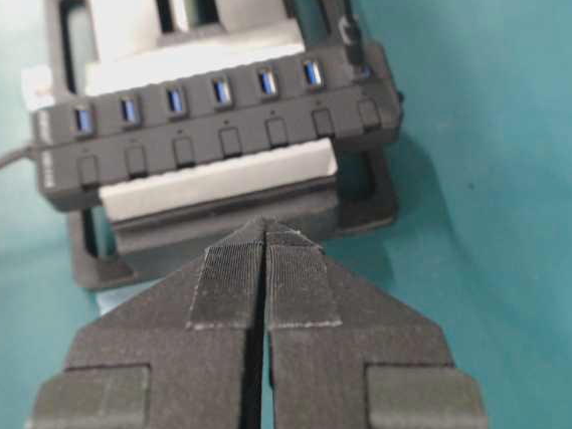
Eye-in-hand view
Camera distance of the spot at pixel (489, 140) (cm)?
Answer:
It's about 34.4 centimetres away.
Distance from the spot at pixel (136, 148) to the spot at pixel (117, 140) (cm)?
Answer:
They're about 1.0 centimetres apart.
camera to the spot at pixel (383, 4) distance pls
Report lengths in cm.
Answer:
About 37.7 centimetres from the camera.
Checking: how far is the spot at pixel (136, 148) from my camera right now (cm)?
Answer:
28.5 centimetres from the camera.
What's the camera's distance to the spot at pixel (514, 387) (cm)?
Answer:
It's 30.0 centimetres away.
